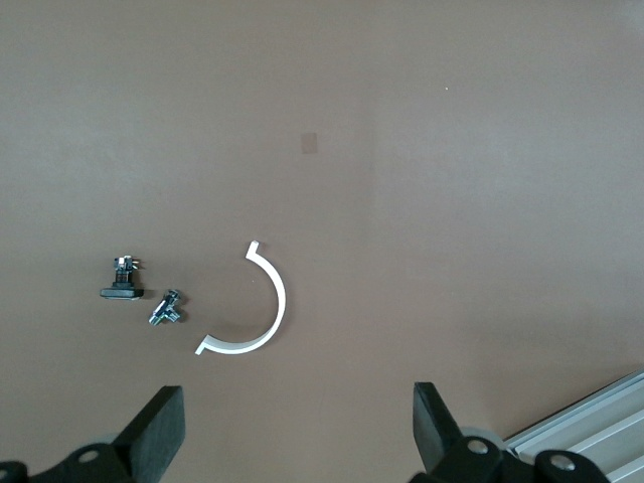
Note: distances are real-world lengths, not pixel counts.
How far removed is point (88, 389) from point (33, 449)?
14.0cm

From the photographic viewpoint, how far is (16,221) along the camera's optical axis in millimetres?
590

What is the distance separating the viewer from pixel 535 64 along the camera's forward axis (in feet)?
1.820

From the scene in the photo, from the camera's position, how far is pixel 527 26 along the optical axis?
548 mm

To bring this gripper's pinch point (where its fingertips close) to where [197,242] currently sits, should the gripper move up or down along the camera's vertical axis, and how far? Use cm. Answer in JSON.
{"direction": "up", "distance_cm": 6.8}

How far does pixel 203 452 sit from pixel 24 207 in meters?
0.475

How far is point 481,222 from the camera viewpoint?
584 millimetres

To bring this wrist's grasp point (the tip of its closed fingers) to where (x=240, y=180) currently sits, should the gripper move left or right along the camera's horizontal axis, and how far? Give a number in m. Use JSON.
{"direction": "left", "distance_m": 0.115}

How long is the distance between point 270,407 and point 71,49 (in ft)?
2.008

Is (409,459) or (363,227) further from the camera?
(409,459)

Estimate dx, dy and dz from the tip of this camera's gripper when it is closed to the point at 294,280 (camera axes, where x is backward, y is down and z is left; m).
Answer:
(-0.433, -0.010, 0.037)

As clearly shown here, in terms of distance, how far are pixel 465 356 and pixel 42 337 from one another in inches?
26.31

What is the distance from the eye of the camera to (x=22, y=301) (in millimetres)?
605

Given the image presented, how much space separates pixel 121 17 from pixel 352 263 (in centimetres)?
48.7

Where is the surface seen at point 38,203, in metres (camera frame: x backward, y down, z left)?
(-0.586, -0.064, 0.435)

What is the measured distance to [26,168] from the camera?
580mm

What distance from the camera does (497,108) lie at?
1.848ft

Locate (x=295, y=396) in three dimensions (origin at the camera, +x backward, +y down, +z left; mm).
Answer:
(-621, 241, 48)

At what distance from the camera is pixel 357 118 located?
1.860 feet

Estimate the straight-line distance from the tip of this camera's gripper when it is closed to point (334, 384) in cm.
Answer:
48.1

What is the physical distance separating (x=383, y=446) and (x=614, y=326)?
0.409 meters

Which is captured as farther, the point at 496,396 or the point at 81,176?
the point at 496,396

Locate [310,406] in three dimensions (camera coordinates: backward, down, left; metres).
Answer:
(-0.623, 0.256, 0.024)

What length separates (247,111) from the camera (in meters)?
0.567
